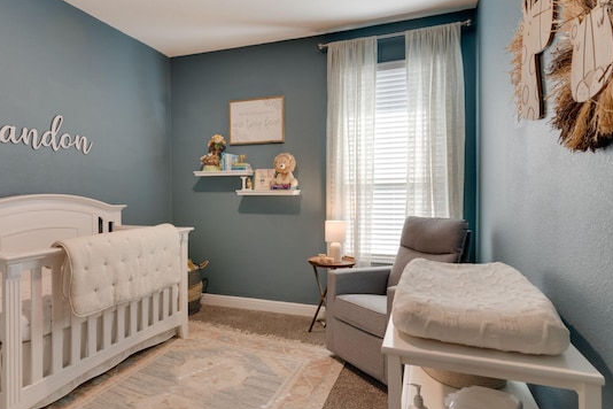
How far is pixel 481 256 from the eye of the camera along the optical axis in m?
2.84

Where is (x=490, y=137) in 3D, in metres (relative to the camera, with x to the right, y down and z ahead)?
(1.16, -0.43, 2.41)

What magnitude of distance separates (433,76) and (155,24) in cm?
231

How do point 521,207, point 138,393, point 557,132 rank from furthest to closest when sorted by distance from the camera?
point 138,393
point 521,207
point 557,132

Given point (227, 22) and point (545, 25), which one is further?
point (227, 22)

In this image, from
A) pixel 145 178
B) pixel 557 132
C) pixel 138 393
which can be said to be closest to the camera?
pixel 557 132

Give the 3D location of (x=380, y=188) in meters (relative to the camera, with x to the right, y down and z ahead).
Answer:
(0.61, -0.13, 3.15)

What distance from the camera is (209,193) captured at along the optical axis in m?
3.69

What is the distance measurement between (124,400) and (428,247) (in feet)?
6.57

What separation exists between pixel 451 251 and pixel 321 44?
6.80 feet

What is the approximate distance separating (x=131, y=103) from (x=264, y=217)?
5.25 feet

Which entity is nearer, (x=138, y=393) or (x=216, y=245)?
(x=138, y=393)

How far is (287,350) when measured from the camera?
8.66ft

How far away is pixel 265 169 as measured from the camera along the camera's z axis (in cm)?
348

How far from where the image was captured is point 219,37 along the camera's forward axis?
10.9ft

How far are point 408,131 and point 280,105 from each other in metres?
1.18

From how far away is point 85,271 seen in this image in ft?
5.99

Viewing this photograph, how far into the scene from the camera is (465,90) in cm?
297

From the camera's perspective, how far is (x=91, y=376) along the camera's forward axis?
2071 mm

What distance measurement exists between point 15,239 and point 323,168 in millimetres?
2313

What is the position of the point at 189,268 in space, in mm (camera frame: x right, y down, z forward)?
(-1080, 587, 3367)

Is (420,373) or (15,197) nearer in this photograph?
(420,373)

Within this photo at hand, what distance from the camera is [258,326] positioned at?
3099 millimetres
